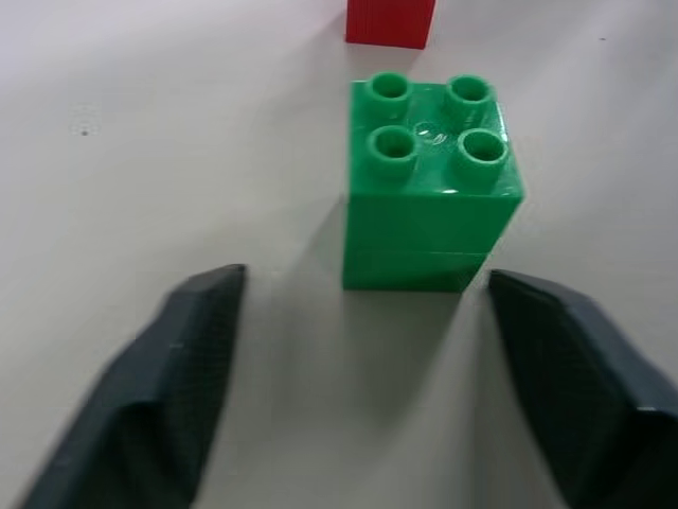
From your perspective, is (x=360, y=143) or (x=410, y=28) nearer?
(x=360, y=143)

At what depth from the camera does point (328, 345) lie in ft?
0.321

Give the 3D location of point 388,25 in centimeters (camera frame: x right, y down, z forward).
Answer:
(1.9, -8.7, 15.6)

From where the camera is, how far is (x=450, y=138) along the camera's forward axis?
0.083 metres

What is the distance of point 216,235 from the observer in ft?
0.380

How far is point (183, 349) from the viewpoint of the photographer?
0.065m

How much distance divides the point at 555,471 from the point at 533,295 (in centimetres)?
3.2

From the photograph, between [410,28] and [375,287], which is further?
[410,28]

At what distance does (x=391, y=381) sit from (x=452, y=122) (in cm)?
5.7

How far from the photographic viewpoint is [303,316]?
0.334 feet

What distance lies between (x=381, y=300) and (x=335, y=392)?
0.025 meters

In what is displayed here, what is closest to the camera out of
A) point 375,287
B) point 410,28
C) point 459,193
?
point 459,193

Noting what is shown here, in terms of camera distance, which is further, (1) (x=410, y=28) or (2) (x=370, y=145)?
(1) (x=410, y=28)

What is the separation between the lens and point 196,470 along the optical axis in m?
0.070

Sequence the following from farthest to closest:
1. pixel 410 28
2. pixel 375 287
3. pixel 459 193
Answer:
1. pixel 410 28
2. pixel 375 287
3. pixel 459 193

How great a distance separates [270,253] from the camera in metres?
0.112

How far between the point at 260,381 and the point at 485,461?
0.050m

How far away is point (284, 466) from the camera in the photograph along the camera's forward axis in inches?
3.25

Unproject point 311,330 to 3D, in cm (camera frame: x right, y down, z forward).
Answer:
(-0.6, 1.8, 10.0)

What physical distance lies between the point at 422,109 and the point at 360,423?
0.068m

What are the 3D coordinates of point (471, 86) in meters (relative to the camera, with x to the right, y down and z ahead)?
(0.028, -0.036, 0.088)

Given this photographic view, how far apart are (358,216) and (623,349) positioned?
5.0 cm

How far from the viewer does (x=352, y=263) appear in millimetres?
96
